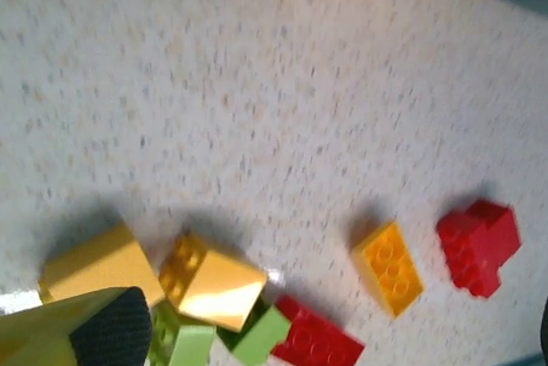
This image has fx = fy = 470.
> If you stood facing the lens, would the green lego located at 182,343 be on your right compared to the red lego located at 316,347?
yes
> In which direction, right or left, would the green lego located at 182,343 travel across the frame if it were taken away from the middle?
left
